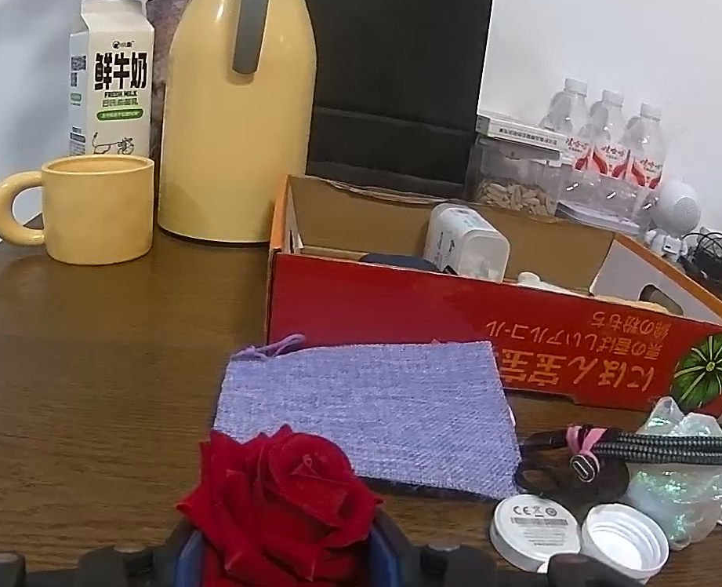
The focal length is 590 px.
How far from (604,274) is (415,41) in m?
0.318

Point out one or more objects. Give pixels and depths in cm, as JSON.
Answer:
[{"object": "red box", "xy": [450, 325], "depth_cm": 31.0}, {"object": "red rose", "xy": [285, 513], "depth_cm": 12.3}]

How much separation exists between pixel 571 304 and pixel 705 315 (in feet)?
0.557

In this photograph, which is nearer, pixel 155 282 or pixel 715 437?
pixel 715 437

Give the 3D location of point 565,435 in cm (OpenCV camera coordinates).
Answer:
(9.8, 6.4, 26.0)

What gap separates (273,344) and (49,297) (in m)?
0.187

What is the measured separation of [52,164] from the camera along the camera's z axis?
44.3cm

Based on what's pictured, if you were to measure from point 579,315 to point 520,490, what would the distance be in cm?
11.5

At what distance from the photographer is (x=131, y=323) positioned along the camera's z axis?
350 millimetres

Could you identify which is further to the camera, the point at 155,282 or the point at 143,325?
the point at 155,282

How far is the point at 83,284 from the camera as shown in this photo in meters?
0.397

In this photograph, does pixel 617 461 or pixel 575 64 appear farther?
pixel 575 64

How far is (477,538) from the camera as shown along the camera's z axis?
22.1 centimetres

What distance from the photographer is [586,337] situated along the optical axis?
0.320m

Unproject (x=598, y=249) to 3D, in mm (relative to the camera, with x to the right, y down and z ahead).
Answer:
(234, -48, 545)

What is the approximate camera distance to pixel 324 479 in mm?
131

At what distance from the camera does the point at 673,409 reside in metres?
0.246

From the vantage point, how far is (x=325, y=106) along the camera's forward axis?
63.4cm
